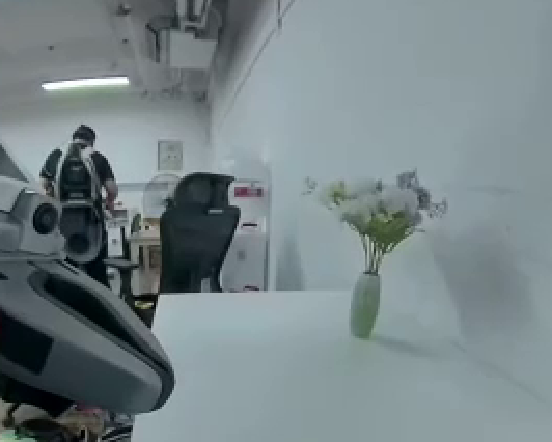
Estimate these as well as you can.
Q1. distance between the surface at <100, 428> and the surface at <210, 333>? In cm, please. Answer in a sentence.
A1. Measured in 3D, the distance from the surface at <100, 428> to the surface at <210, 333> is 130.7 centimeters.

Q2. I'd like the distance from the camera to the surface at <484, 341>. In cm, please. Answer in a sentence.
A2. From where the picture was taken, the surface at <484, 341> is about 56.3 centimeters away.

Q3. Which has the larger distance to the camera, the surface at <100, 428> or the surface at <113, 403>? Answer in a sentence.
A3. Between the surface at <100, 428> and the surface at <113, 403>, the object deeper in the scene is the surface at <100, 428>.

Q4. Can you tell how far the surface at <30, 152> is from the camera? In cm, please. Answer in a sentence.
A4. Judging by eye, the surface at <30, 152> is 502.2 centimeters from the camera.

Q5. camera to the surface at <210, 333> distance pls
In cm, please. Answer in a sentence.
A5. The camera is separated from the surface at <210, 333> by 61.0 centimeters.

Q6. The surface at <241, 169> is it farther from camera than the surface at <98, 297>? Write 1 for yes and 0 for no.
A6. 1

